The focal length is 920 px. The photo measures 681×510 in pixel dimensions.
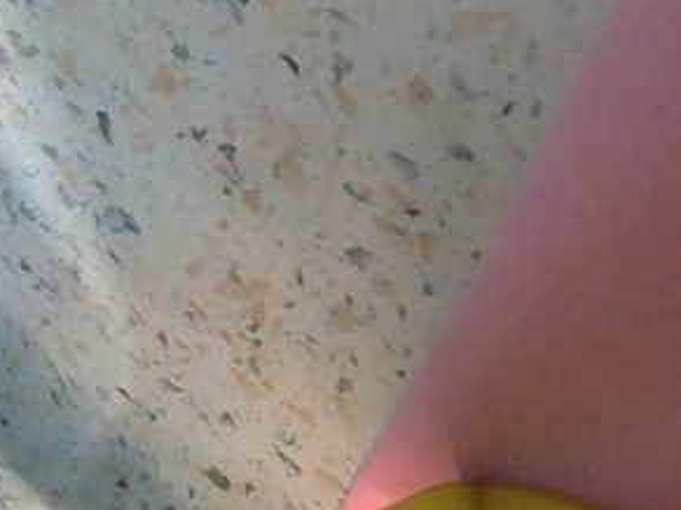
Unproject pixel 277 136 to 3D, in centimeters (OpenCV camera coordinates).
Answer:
(-0.6, -1.1, 8.6)

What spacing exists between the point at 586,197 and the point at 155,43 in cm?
4.6

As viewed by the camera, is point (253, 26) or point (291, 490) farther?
point (291, 490)

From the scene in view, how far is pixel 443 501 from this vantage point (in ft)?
0.28

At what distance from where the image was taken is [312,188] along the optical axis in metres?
0.09

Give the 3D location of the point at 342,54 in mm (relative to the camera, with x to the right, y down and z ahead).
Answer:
(0, -17, 77)

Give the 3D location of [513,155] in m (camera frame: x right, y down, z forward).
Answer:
(0.014, -0.008, 0.071)

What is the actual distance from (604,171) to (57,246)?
3.01 inches

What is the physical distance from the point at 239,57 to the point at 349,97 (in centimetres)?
1.2

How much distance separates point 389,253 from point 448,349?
1.0cm

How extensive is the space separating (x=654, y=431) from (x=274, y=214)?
0.135ft

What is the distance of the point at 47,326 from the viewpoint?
0.427 feet

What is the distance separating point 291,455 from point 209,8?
0.05 m

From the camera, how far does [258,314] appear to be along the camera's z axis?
0.10m

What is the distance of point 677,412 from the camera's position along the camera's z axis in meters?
0.07

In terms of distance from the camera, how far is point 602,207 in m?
0.07

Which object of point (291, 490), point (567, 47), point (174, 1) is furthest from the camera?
point (291, 490)

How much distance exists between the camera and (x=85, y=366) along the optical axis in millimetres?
129

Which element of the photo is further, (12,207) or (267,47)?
(12,207)

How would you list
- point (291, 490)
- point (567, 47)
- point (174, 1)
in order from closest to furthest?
1. point (567, 47)
2. point (174, 1)
3. point (291, 490)

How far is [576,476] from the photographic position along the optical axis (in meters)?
0.08

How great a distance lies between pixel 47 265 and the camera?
12.3cm

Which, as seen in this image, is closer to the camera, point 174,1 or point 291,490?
point 174,1
